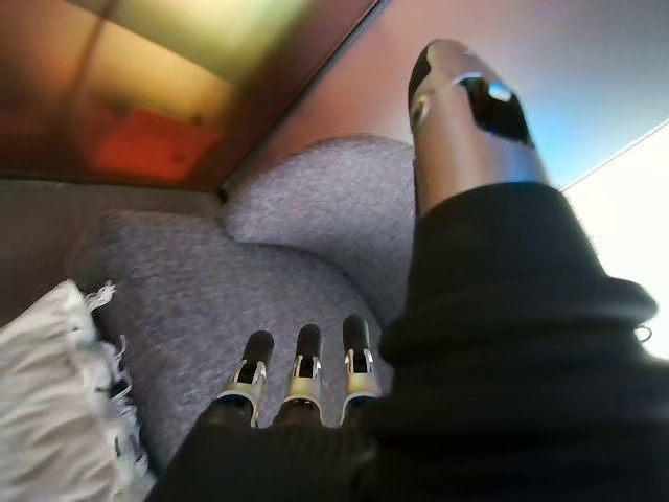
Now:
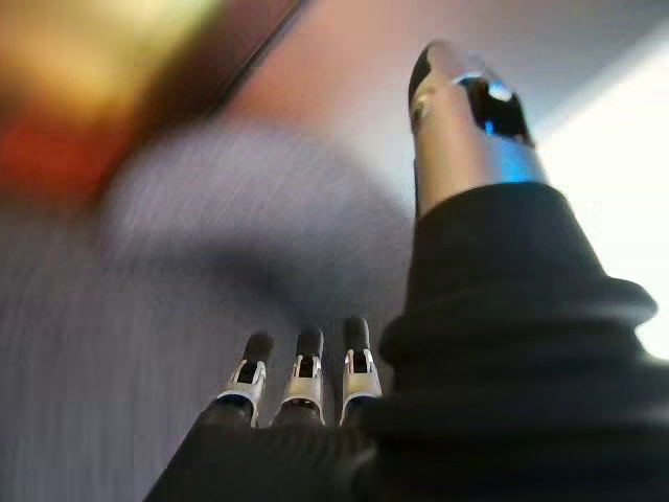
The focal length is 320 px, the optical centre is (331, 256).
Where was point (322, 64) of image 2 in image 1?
[396, 69]
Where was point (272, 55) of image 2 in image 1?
[345, 59]
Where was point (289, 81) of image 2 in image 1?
[361, 85]
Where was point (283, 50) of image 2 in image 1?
[357, 54]
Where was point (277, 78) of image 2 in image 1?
[349, 82]
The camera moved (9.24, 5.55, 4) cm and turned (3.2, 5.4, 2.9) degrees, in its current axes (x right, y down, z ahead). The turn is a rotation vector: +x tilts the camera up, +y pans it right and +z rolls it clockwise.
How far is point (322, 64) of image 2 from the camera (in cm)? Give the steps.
Match in image 1: (396, 69)
Lens distortion: small
With the camera's turn undone = (396, 69) rotated by (-3.2, -5.4, -2.9) degrees = (355, 92)
Parallax in x = 355 - 322 = 33 px
Pixels from centre = 355 - 331 = 24 px
Depth = (focal length · move right - pixels from centre · move ahead) / parallax = (320 · 9.24 - 24 · 4) / 33 = (2956.8 - 96) / 33 = 2860.8 / 33 = 86.7 cm
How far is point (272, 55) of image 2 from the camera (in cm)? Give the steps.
Match in image 1: (345, 59)
Lens distortion: small
With the camera's turn undone = (345, 59) rotated by (-3.2, -5.4, -2.9) degrees = (306, 83)
Parallax in x = 306 - 272 = 34 px
Pixels from centre = 306 - 331 = -25 px
Depth = (focal length · move right - pixels from centre · move ahead) / parallax = (320 · 9.24 - (-25) · 4) / 34 = (2956.8 - (-100)) / 34 = 3056.8 / 34 = 89.9 cm
